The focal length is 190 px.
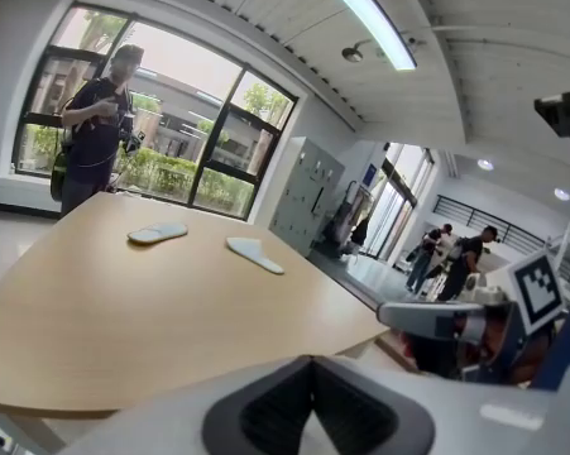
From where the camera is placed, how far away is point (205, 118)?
7.789ft

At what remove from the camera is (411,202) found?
5.60m

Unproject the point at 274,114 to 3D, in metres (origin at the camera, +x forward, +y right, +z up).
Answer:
(2.796, -0.172, 1.733)

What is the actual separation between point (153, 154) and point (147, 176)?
28.4cm

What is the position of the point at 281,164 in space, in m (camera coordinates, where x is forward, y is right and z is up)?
(2.672, -0.059, 0.877)

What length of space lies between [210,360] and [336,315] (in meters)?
0.38

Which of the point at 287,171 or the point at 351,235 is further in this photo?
the point at 351,235

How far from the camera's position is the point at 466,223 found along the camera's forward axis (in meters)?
4.92

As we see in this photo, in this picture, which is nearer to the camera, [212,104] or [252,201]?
[212,104]

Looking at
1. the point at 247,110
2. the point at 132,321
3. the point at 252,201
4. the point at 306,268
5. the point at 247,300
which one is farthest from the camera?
the point at 252,201

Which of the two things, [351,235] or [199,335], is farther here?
[351,235]

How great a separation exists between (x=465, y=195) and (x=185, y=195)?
804.9 cm

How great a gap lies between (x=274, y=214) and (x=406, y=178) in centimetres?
482.1

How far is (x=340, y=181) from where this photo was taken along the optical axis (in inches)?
138.02

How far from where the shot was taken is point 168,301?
30.8 cm

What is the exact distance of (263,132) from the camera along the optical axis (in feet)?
9.23

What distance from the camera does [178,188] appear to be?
2.50 m

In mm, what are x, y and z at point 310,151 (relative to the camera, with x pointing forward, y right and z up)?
(2478, 318, 1015)

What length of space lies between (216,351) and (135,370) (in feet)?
0.39

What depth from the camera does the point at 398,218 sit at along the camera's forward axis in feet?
18.32

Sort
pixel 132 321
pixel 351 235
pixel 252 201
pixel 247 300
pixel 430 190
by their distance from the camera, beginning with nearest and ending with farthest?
pixel 132 321, pixel 247 300, pixel 252 201, pixel 351 235, pixel 430 190

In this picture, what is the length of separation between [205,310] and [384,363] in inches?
68.97

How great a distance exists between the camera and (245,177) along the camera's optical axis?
2.90 m
